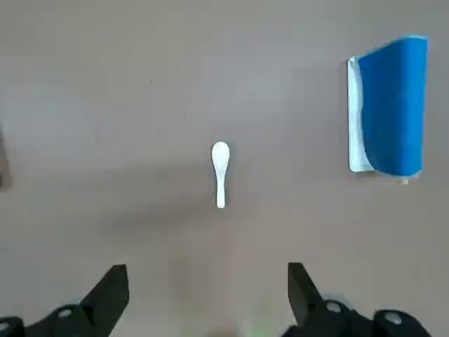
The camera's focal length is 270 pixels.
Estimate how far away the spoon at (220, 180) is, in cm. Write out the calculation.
Actual size ~ 14.6 cm
Endpoints: (220, 141), (220, 208)
Apparent size = 208 - 141 = 67 px
Distance = focal length * actual size / apparent size = 270 * 14.6 / 67 = 58.8 cm
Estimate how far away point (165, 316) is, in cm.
64.9
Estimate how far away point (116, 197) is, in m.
0.601
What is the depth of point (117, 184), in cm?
59.6
